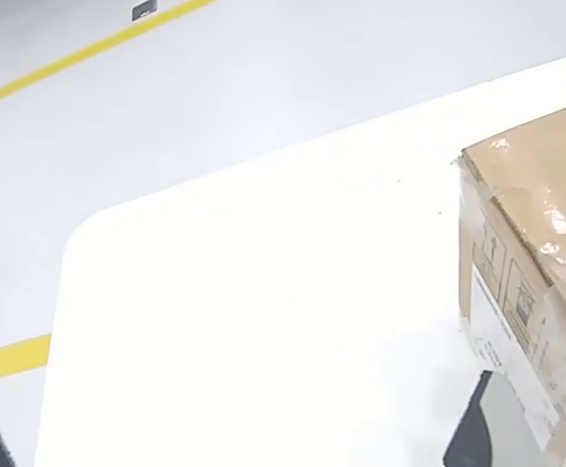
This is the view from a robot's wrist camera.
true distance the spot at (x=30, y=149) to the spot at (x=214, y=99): 0.74 m.
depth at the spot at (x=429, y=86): 1.53 m.
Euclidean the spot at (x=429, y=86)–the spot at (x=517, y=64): 0.22 m.
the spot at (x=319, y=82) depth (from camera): 1.68 m.
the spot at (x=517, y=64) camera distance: 1.50 m.
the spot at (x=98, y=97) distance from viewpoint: 1.99 m.
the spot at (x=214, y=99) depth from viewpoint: 1.77 m.
